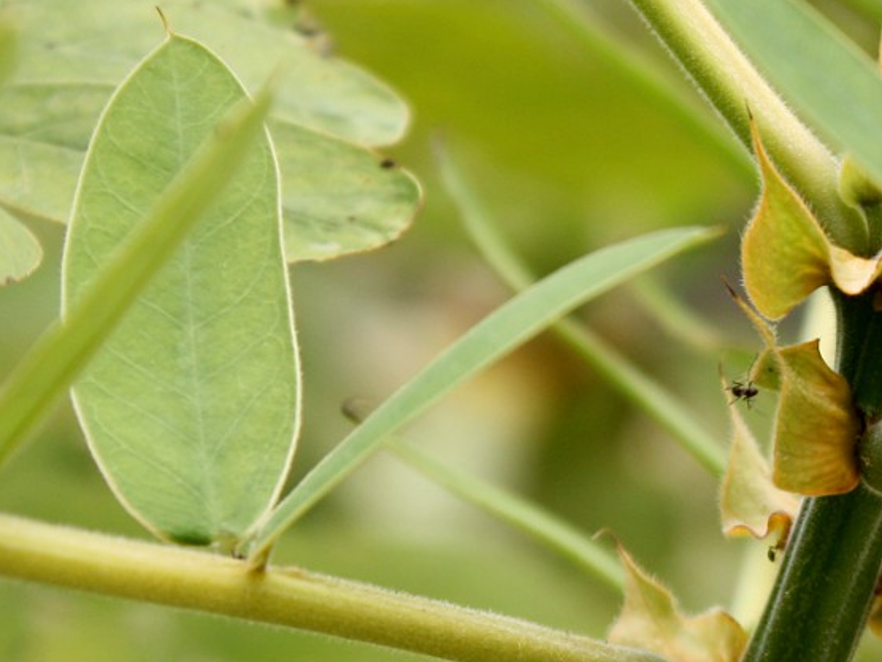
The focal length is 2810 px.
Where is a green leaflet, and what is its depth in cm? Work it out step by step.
Pixel: (191, 315)
Endpoints: (165, 42), (205, 546)
Apparent size = √((205 - 165)² + (546 - 42)²) = 506 px
True size ≈ 3.6 cm
Depth = focal length × true size / apparent size = 2810 × 3.6 / 506 = 20.0 cm
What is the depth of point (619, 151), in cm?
38.5
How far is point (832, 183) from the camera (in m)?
0.204
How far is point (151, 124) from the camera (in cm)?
19.6
